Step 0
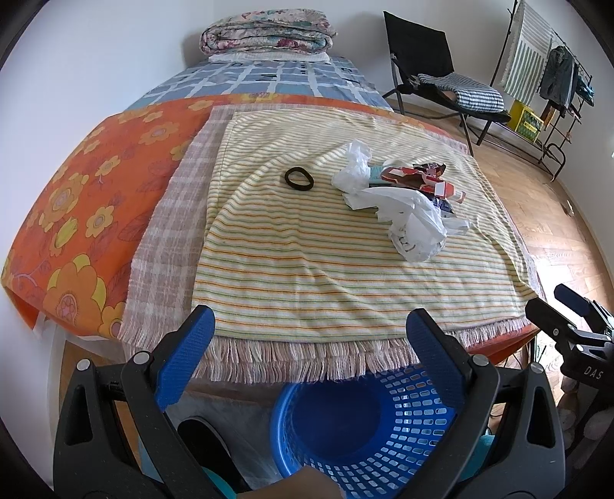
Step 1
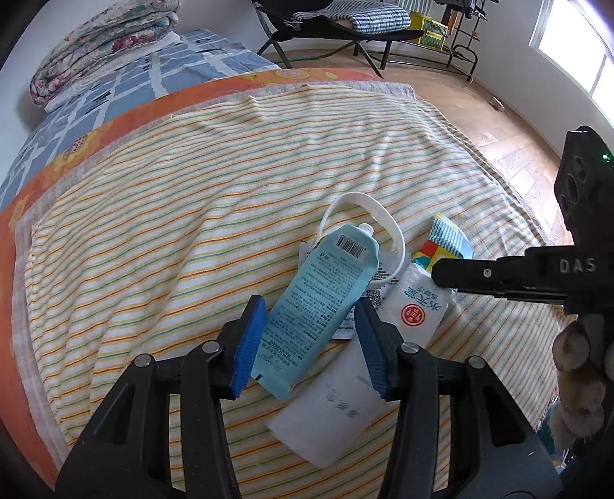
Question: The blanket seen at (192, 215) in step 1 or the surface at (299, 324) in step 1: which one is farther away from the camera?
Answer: The blanket seen at (192, 215) in step 1, it's more distant.

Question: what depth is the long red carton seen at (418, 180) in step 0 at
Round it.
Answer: Maybe 25 centimetres.

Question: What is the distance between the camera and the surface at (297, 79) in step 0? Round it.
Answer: It's about 76 centimetres away.

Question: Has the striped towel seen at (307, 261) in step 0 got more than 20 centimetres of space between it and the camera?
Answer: yep

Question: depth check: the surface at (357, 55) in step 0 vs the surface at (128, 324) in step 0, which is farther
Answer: The more distant is the surface at (357, 55) in step 0.

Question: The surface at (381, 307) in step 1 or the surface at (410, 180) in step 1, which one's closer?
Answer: Pretty sure it's the surface at (381, 307) in step 1.

